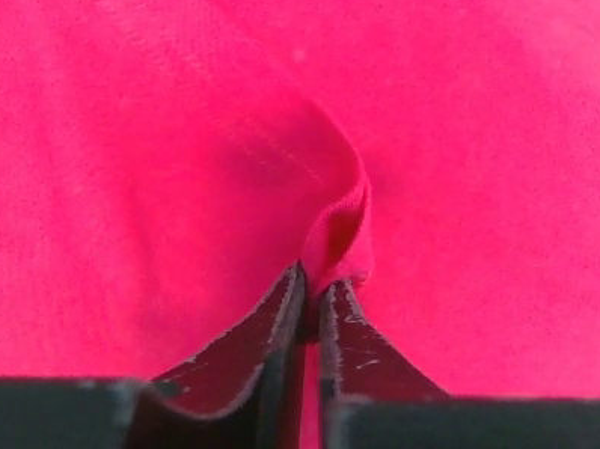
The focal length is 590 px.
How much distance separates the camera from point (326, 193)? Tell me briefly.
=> The distance between the lens and point (326, 193) is 0.180 m.
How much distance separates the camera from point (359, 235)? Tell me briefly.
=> The distance between the lens and point (359, 235) is 0.181 m.
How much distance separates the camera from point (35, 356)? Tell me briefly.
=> The distance between the lens and point (35, 356) is 0.167 m.
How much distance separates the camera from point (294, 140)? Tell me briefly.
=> The distance between the lens and point (294, 140) is 0.175 m.
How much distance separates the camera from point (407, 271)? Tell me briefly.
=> The distance between the lens and point (407, 271) is 0.197 m.
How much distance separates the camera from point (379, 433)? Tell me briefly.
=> The distance between the lens and point (379, 433) is 0.032 m.
